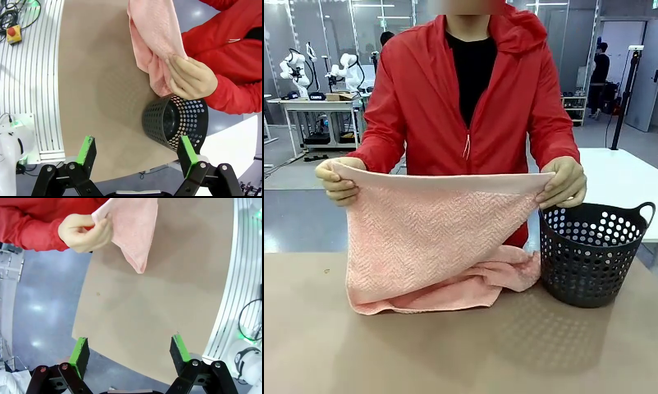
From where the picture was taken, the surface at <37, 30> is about 602 mm away.
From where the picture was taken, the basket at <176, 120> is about 700 mm away.
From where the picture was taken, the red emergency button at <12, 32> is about 468 mm away.
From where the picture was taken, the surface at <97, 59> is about 586 mm away.
